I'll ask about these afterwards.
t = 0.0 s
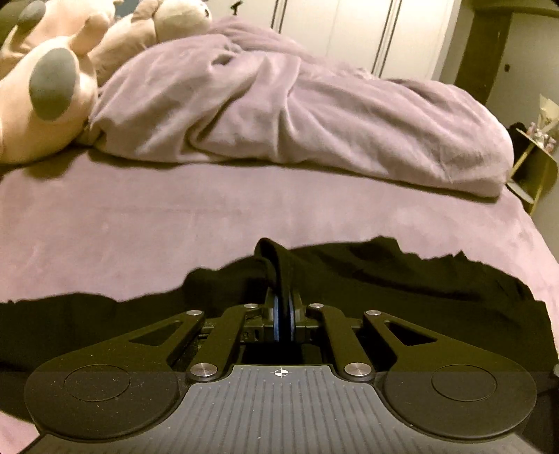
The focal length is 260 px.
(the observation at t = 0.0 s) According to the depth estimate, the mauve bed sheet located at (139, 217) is eleven inches from the camera.
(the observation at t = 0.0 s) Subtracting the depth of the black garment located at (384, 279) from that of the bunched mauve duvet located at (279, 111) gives five inches.
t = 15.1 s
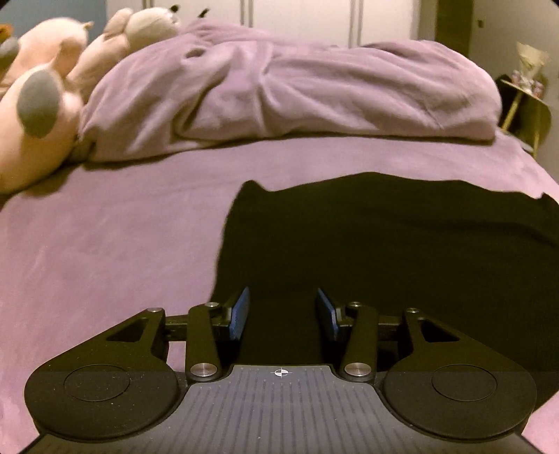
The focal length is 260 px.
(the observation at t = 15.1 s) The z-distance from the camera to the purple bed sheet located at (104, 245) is nine inches.
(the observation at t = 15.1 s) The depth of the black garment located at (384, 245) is eight inches.
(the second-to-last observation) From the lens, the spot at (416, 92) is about eighteen inches away.
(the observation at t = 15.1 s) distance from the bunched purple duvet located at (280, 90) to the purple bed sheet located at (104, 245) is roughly thirteen inches
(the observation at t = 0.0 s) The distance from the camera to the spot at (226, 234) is eleven inches.
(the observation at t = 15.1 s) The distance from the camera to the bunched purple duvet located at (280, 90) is fifteen inches.
